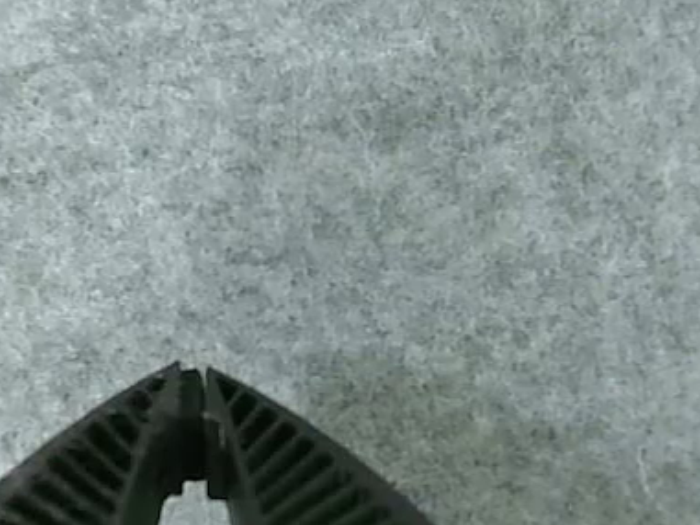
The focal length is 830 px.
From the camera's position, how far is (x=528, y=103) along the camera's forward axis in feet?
0.51

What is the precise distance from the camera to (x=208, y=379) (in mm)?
127

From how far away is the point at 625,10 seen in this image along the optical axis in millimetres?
157

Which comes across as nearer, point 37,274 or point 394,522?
point 394,522

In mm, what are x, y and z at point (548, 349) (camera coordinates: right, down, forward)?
(34, 15, 150)

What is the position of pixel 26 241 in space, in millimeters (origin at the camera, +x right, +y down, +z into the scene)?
(-57, -4, 142)

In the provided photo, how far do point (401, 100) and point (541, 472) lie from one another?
2.74 inches

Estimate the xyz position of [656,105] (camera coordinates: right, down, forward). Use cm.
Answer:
(5.4, -2.8, 15.7)

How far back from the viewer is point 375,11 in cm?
15.2

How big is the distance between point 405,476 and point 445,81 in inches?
2.76

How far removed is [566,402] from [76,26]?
109 millimetres

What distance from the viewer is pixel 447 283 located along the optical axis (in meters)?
0.15

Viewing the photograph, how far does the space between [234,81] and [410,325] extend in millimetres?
53

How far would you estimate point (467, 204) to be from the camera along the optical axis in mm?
151

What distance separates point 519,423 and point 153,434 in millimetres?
68

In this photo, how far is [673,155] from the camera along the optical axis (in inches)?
6.15

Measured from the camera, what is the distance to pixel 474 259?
15.1cm

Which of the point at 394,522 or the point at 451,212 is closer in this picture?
the point at 394,522

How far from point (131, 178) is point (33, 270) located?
24 mm

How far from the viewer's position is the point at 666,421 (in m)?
0.15
